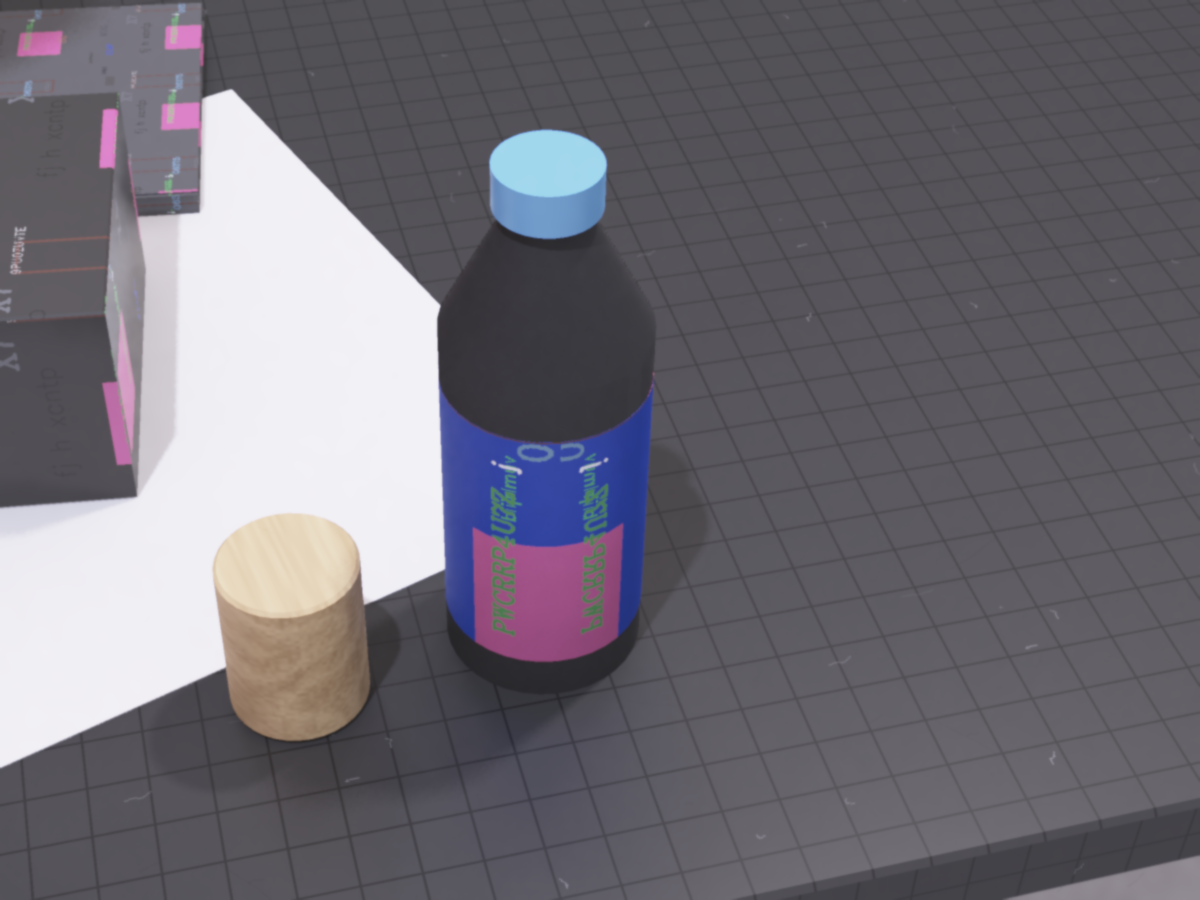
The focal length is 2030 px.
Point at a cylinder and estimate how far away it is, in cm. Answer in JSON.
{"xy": [292, 625], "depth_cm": 56.7}
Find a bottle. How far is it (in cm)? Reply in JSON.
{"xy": [545, 428], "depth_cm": 54.6}
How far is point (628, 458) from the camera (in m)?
0.568
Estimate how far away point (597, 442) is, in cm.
55.4
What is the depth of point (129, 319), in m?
0.693
